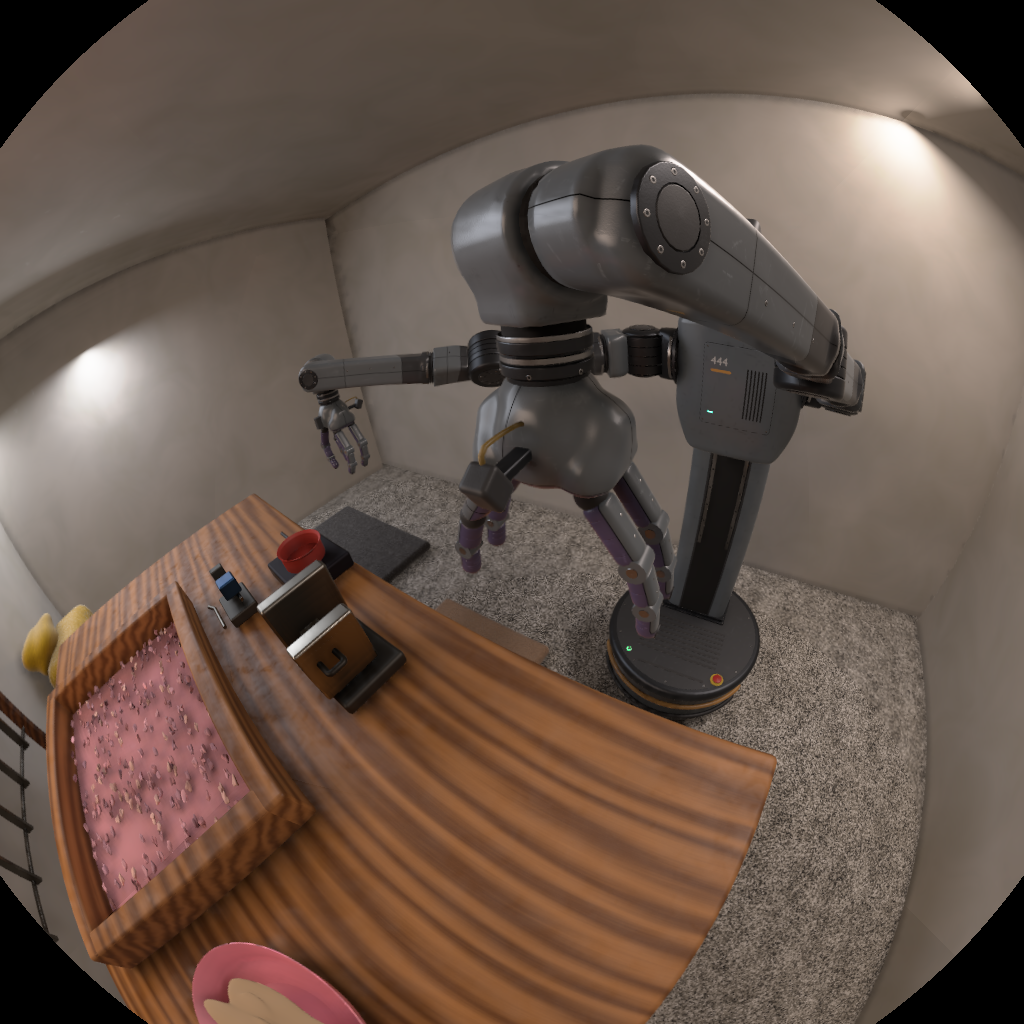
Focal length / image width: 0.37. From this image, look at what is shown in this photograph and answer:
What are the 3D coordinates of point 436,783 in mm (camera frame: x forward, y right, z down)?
(459, -113, 408)

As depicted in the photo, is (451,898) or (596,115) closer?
(451,898)

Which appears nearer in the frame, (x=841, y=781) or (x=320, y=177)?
(x=841, y=781)

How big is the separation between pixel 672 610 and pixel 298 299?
301.2 centimetres

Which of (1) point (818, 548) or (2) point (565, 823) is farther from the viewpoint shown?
(1) point (818, 548)

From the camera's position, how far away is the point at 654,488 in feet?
6.199

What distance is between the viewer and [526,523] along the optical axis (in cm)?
232.9

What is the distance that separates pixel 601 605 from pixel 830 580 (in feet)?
4.172

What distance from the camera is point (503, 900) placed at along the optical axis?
0.303m

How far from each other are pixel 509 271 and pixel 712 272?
0.095 metres

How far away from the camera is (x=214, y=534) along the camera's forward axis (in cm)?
114.1

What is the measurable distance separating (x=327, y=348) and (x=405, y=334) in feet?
2.362

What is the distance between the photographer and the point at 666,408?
1621mm

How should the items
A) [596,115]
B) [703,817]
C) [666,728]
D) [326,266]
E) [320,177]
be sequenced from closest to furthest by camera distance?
[703,817]
[666,728]
[596,115]
[320,177]
[326,266]

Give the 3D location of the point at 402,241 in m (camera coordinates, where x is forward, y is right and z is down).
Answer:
(1.883, -0.687, -1.696)

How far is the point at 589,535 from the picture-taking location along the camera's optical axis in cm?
215.9

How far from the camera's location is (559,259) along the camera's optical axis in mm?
133

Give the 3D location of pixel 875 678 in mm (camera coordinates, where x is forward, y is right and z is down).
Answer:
(1018, 1638, 750)

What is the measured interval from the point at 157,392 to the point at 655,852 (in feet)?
9.597

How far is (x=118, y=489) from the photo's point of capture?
1.431m

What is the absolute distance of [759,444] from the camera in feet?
2.247

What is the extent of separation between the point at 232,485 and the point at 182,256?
1643 mm

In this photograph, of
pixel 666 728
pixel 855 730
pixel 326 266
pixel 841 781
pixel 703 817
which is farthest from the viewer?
pixel 326 266
